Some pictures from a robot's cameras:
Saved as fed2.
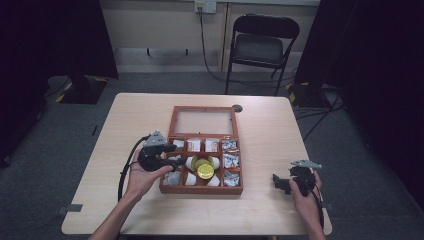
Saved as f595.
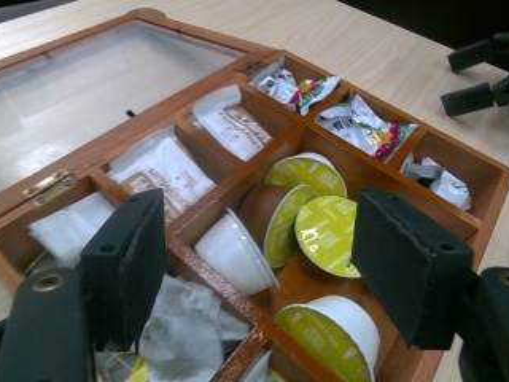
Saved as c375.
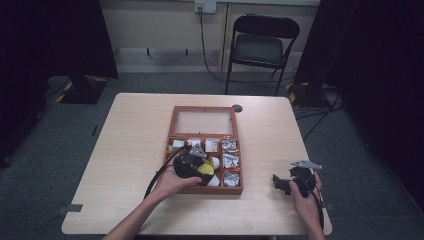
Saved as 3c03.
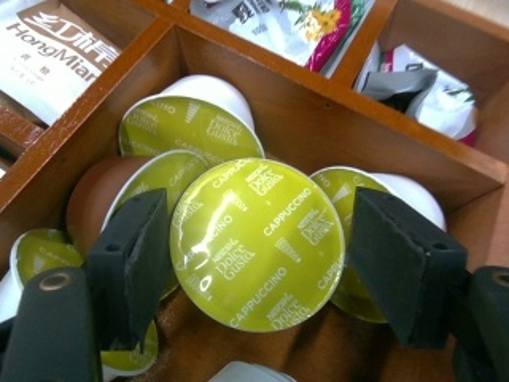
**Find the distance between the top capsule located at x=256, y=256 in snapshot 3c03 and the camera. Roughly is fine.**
94 millimetres.

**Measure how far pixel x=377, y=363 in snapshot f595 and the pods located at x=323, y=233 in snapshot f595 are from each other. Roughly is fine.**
77 millimetres.

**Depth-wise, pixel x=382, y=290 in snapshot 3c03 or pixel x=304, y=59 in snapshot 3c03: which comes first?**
Pixel x=382, y=290 in snapshot 3c03.

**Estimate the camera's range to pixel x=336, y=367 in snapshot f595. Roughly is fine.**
154 millimetres.

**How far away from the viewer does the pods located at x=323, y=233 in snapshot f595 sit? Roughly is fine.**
199 millimetres.

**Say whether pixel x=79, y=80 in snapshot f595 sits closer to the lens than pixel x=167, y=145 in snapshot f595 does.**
No.

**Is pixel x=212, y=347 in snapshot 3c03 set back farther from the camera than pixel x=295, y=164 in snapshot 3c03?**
No.

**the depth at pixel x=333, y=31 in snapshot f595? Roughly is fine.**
450 millimetres.

